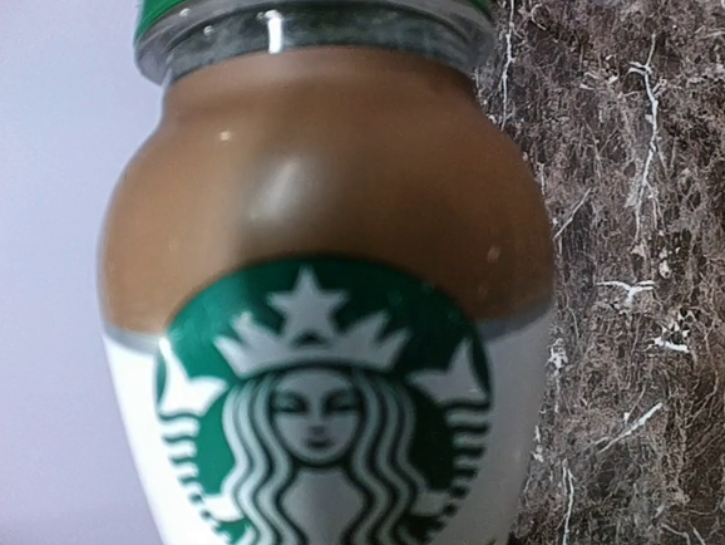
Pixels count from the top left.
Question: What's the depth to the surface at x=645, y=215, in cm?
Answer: About 36.3 cm

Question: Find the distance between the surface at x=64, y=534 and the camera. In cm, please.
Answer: About 44.7 cm

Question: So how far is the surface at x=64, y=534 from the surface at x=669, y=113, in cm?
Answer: About 93.2 cm

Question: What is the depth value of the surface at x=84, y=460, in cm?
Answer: About 47.5 cm

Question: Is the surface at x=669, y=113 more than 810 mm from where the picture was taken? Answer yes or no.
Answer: No

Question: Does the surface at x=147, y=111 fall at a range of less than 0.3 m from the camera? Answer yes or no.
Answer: No

